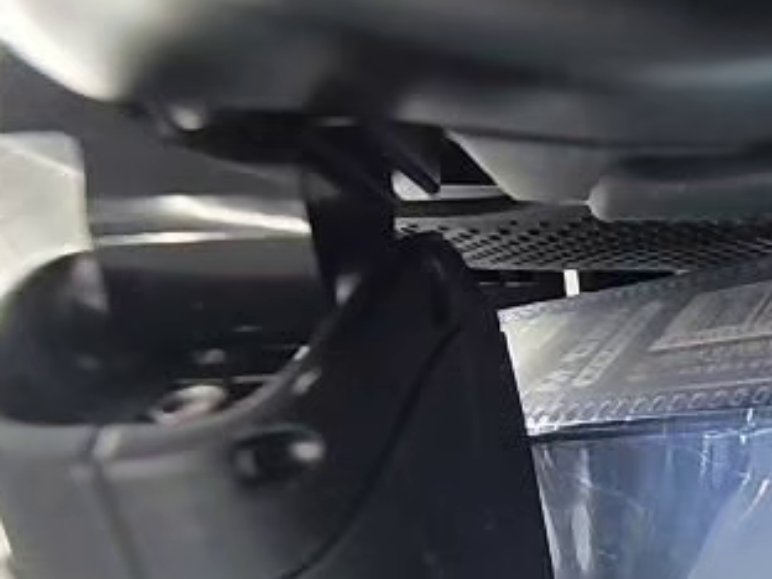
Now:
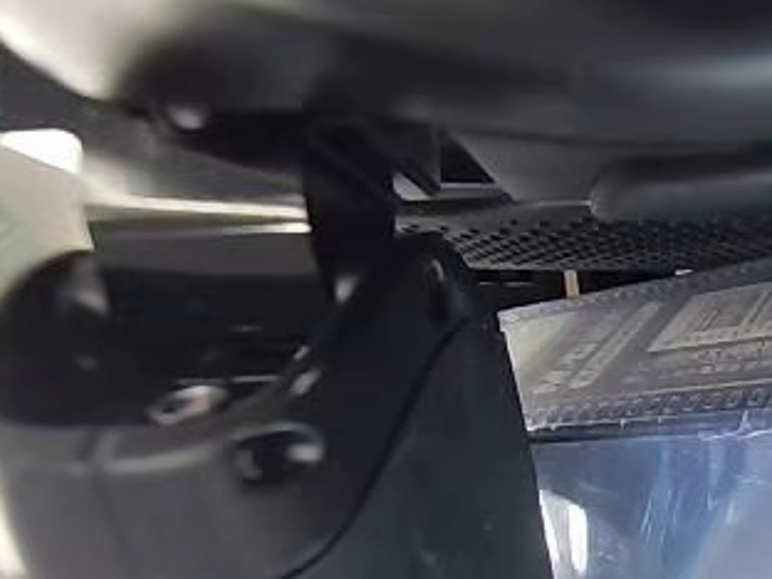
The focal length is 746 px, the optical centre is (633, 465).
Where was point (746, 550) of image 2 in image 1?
moved
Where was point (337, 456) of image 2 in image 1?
on the gripper
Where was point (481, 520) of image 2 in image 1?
on the gripper
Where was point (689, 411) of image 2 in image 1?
moved
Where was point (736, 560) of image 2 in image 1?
moved
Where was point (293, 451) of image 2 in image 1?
on the gripper
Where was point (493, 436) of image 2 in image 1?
on the gripper
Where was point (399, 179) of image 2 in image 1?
on the gripper
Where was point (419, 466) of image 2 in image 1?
on the gripper
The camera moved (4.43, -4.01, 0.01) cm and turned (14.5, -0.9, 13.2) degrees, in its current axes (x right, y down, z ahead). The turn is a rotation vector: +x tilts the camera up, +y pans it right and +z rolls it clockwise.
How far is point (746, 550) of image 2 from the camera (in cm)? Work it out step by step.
Match in image 1: it moved, so can't triangulate
Depth by eye ≈ 8.3 cm
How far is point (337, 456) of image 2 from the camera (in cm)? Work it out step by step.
Match in image 1: it moves with the camera, so can't triangulate
Depth by eye ≈ 4.8 cm
